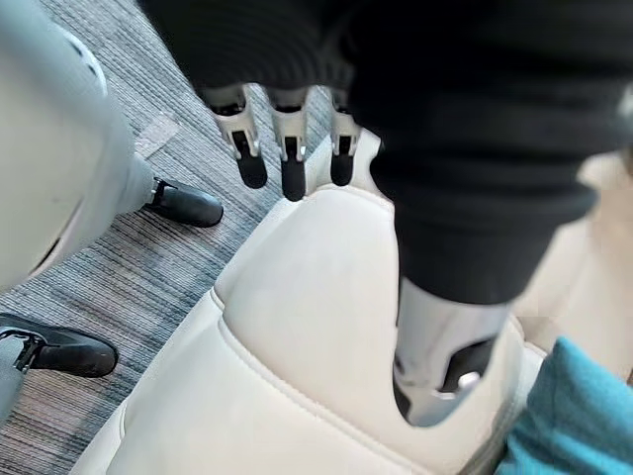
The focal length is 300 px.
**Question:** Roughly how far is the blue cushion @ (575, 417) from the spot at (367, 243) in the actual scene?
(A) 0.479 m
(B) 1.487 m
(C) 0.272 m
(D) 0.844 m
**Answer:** C

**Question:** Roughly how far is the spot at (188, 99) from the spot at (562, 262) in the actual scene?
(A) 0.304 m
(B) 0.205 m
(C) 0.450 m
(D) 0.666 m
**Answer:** D

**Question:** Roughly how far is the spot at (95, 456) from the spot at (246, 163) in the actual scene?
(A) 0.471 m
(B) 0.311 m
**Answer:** A

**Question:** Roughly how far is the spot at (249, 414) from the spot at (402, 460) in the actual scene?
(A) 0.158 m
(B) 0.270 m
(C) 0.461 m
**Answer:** A

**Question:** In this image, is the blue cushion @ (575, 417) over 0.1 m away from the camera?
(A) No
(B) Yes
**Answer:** B

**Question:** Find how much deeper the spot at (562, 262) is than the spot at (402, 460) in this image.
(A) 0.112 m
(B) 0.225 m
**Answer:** A

